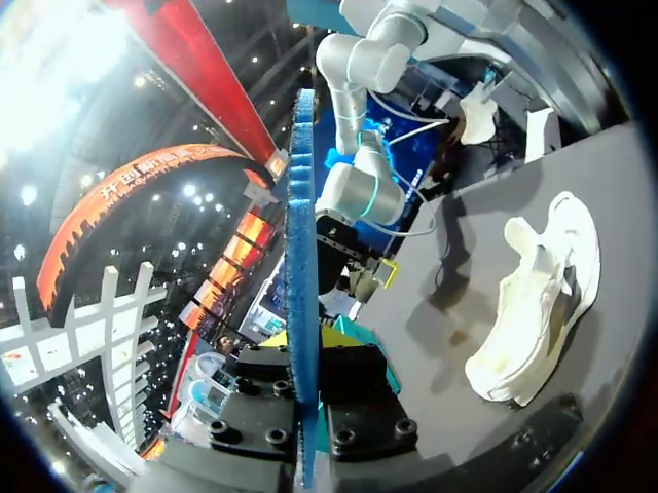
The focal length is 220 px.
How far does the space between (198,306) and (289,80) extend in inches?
313.05

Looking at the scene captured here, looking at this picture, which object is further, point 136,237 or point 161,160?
point 136,237

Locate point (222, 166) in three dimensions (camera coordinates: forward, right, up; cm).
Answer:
(538.2, -278.5, 222.0)

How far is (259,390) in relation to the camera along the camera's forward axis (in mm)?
64

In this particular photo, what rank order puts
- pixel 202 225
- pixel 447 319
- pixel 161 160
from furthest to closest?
1. pixel 202 225
2. pixel 161 160
3. pixel 447 319

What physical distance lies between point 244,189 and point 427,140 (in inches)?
238.31

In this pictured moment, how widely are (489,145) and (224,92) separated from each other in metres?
5.117

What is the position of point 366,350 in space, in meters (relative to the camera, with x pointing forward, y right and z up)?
(0.077, 0.017, -0.041)

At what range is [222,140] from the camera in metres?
4.992

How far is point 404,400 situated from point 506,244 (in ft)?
1.264

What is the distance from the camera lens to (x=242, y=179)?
21.091ft

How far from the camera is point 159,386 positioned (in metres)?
5.482

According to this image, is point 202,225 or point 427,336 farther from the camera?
point 202,225

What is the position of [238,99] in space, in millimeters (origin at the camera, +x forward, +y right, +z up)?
(4153, -2051, 3596)

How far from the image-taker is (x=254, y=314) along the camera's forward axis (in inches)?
264.02

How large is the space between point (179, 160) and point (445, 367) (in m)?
5.233

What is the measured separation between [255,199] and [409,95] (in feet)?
18.525

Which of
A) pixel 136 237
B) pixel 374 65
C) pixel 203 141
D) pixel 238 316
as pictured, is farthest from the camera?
pixel 238 316

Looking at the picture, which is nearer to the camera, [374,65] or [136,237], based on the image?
[374,65]

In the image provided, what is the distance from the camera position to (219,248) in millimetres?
6975

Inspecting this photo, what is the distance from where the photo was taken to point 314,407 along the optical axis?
0.211 ft

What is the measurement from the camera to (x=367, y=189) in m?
0.408

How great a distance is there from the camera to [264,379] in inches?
2.76
